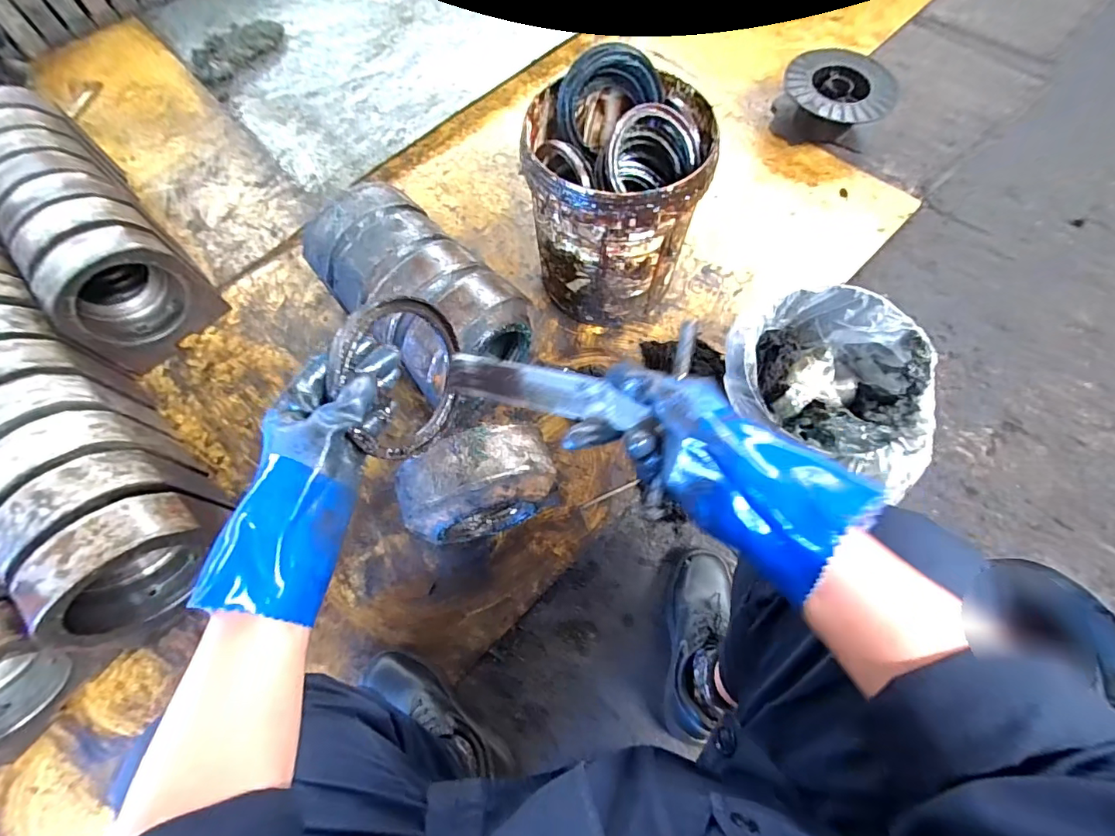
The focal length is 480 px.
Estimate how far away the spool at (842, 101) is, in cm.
116.1
